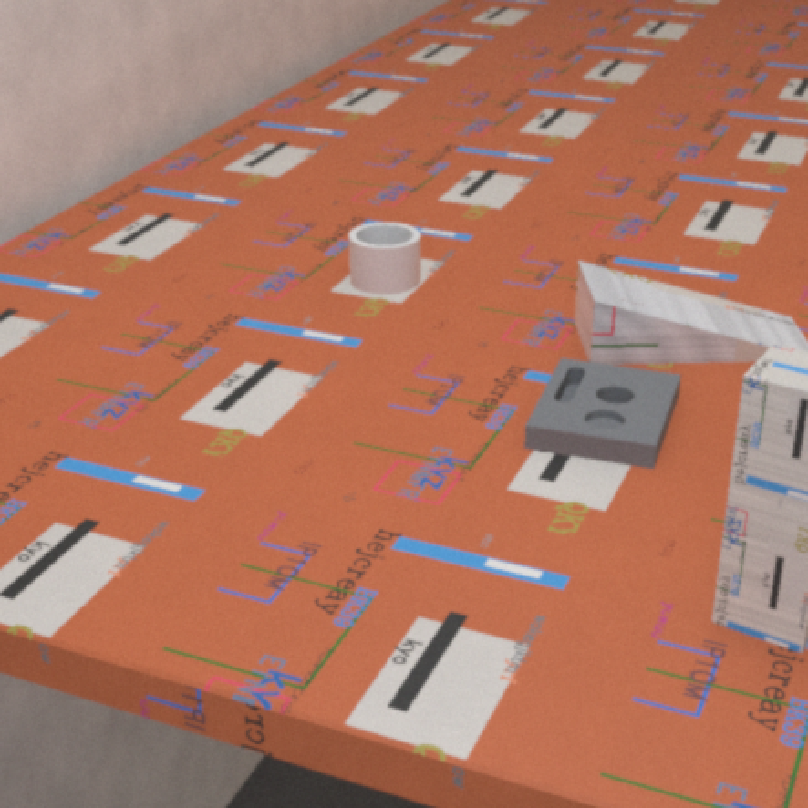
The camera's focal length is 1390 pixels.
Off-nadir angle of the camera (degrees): 62°
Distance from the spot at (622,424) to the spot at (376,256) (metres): 0.250 meters
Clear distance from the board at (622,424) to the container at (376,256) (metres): 0.164 meters
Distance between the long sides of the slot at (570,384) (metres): 0.011 meters
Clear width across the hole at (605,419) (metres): 0.022 meters
